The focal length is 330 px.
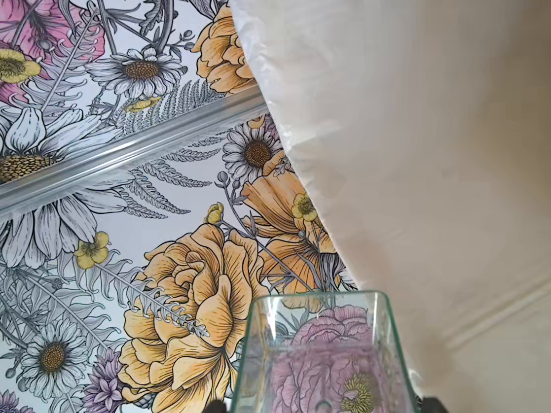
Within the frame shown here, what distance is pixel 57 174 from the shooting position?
0.680 m

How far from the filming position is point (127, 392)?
0.638 m

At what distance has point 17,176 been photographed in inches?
26.29

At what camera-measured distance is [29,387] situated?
2.139ft

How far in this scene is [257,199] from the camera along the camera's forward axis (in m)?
0.675

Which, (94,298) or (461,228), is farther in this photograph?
(94,298)

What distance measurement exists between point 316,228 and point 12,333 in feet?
1.909

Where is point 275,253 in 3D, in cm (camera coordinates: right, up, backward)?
(0.3, -8.9, -65.7)

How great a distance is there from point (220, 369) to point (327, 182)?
53.1 centimetres

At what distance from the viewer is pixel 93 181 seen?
69.6 centimetres

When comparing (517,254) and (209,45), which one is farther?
(209,45)

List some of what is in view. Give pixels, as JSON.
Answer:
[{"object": "clear tray", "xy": [323, 406]}]

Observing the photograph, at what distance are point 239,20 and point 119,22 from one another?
0.320 metres

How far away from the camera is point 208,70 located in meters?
0.587

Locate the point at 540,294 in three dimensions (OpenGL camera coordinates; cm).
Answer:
(11.9, -3.7, -13.1)

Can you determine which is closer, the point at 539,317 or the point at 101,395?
the point at 539,317

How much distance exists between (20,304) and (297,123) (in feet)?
2.271

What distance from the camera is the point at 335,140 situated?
21.9 cm
